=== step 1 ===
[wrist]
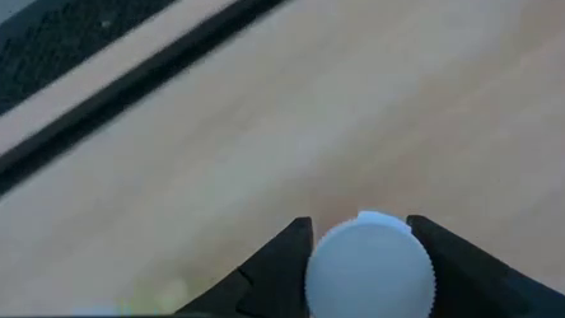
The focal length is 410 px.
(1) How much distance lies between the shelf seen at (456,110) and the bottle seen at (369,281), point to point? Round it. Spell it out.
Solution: Eight centimetres.
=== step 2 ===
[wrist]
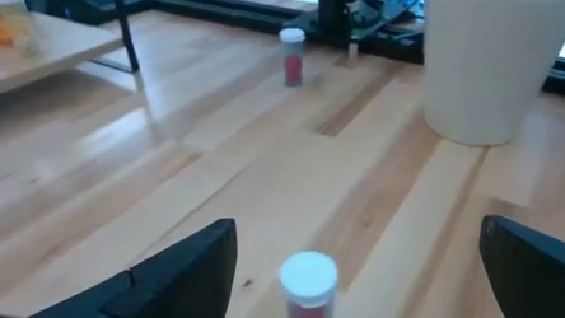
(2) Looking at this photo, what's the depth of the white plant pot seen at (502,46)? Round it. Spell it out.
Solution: Thirty-one centimetres.
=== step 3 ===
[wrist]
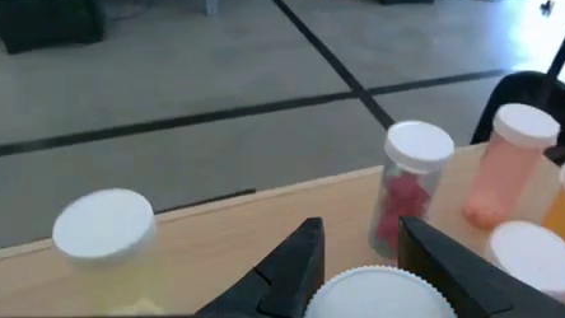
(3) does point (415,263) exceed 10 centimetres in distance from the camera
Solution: No.
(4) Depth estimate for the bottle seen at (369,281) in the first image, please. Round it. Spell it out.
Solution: Eight centimetres.
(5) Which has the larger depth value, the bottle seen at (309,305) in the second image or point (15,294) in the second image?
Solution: Point (15,294) in the second image.
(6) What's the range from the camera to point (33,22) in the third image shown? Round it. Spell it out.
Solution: Two hundred twenty-six centimetres.
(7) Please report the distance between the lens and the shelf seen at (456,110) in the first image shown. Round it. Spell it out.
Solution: Fourteen centimetres.
